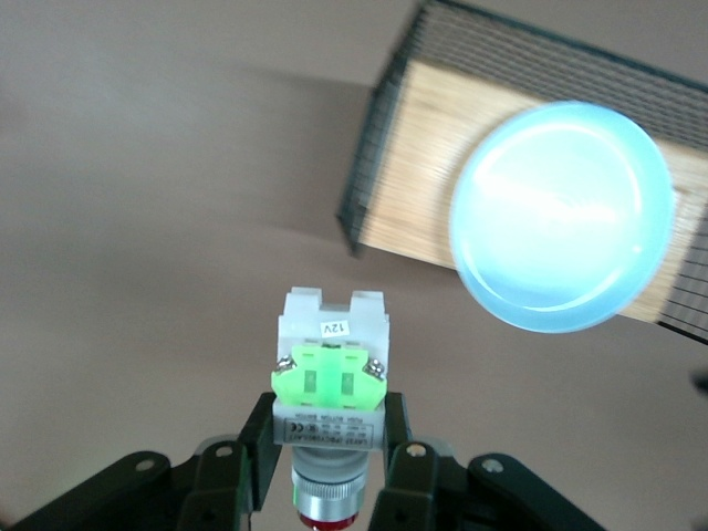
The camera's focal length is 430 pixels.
Operator: Measure how far the red button at (330, 376) and the point at (573, 509) are from each other.
Robot: 7.6 centimeters
Operator: Give the depth of the point at (144, 441) relative to the camera.
Robot: 55.2 centimeters
Operator: From this vantage point, how far off is the red button at (330, 376)?
Robot: 14.2 centimeters
Operator: Please report the distance between the lens and the point at (573, 509).
Robot: 9.4 centimeters
Operator: please estimate depth for the point at (382, 183)
Robot: 35.0 centimeters
Operator: Estimate the real-world distance between the point at (622, 87) and the point at (65, 291).
Robot: 68.8 centimeters
Operator: In terms of depth, which comes first from the camera: the point at (299, 422) or the point at (491, 69)?
Robot: the point at (299, 422)
